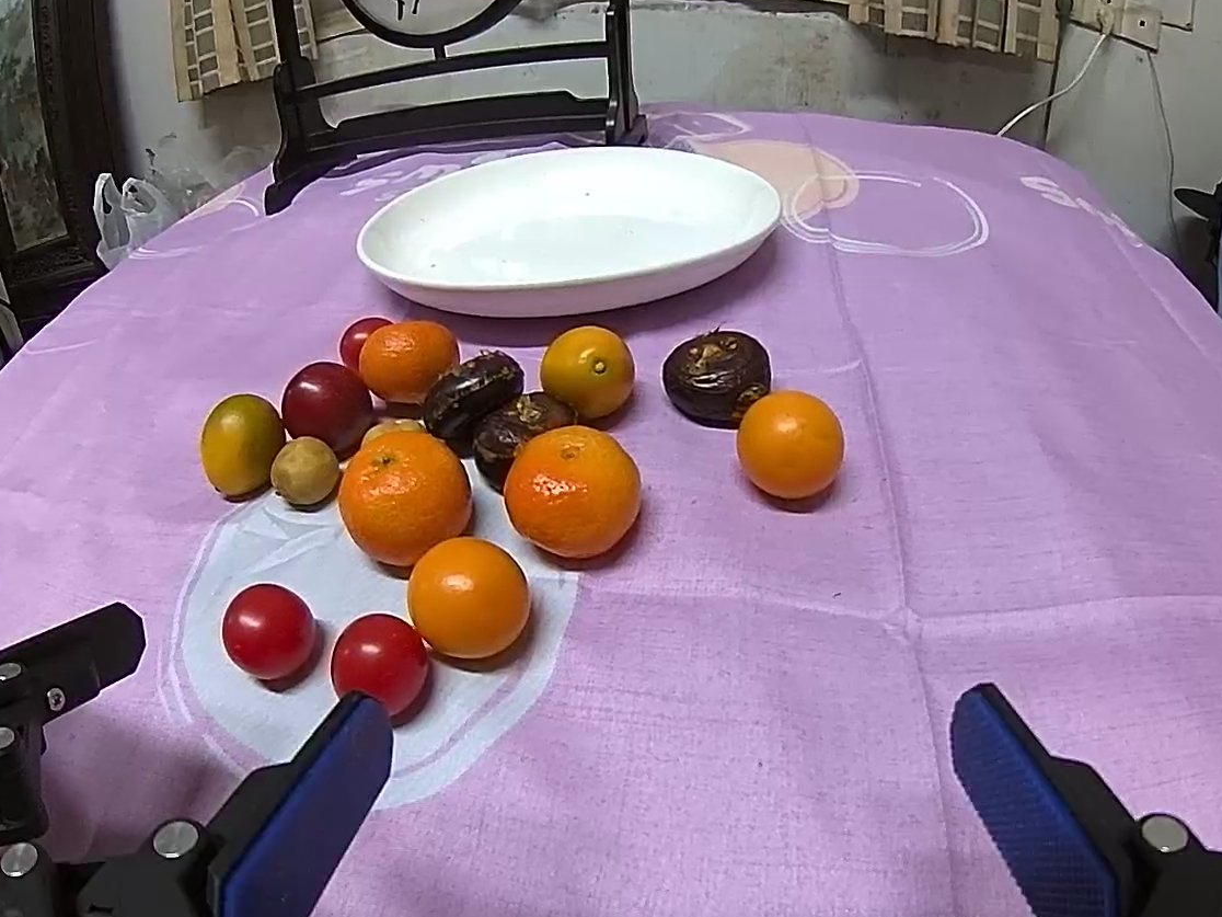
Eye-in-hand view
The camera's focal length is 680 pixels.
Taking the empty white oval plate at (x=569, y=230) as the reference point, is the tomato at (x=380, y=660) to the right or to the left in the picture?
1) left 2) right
1)

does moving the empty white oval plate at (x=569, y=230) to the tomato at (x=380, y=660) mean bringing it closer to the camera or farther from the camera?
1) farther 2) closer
2)

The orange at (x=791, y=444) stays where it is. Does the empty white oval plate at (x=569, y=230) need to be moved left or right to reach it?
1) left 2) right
2)

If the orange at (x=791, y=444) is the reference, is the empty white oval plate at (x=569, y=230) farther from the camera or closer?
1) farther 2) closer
1)

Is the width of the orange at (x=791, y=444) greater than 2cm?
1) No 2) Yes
2)

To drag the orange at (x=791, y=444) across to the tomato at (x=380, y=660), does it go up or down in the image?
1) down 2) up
1)

